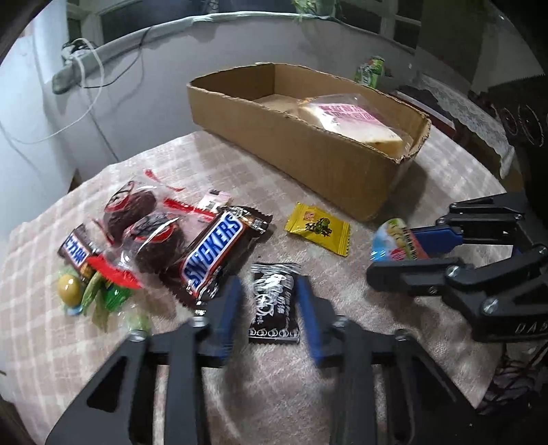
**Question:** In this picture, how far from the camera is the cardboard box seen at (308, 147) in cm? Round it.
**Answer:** About 13cm.

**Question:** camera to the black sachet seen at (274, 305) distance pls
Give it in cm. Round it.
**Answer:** About 11cm.

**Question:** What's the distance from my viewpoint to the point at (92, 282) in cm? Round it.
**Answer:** About 10cm.

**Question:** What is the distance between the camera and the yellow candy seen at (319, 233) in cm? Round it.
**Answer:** About 14cm.

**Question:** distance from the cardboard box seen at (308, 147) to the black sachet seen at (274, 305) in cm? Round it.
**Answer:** About 10cm.

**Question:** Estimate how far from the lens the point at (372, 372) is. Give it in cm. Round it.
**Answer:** About 5cm.

